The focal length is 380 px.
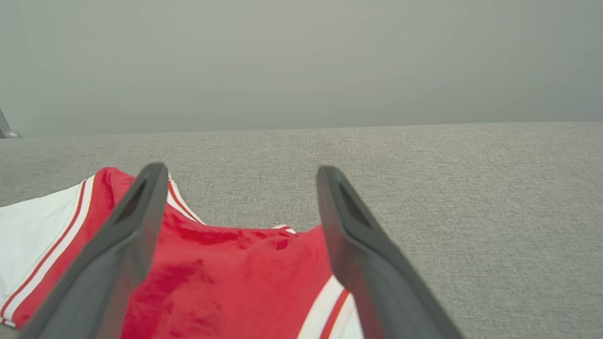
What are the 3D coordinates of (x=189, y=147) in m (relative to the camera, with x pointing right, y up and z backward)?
(-0.128, 0.024, -0.417)

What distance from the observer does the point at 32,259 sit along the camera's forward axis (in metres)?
0.257

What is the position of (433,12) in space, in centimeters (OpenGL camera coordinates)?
(18.7, 22.6, -56.5)

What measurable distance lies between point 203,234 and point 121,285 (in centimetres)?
19.4

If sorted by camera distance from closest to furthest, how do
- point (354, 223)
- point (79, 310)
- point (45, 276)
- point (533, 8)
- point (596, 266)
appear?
1. point (79, 310)
2. point (354, 223)
3. point (45, 276)
4. point (596, 266)
5. point (533, 8)

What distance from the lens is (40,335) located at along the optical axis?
0.185 feet

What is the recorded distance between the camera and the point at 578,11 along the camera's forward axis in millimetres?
556

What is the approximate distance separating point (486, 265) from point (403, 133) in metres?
0.199

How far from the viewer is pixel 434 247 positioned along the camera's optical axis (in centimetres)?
28.1

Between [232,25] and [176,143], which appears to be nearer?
[176,143]

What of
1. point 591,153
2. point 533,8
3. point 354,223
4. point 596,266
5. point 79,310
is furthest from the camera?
point 533,8

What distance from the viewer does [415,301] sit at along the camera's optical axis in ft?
0.242

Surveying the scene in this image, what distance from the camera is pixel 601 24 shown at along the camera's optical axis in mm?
565

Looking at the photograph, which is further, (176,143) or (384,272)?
(176,143)

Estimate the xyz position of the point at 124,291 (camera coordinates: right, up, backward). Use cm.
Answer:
(-3.7, -2.6, -7.6)

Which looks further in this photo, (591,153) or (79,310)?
(591,153)

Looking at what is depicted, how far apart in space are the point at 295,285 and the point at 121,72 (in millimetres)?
610

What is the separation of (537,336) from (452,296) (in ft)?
0.142

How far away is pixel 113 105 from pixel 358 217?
2.381 feet

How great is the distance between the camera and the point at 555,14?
0.559m

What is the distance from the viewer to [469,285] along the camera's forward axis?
0.842 feet

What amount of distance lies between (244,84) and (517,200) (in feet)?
1.471

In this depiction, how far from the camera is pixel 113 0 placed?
0.571m
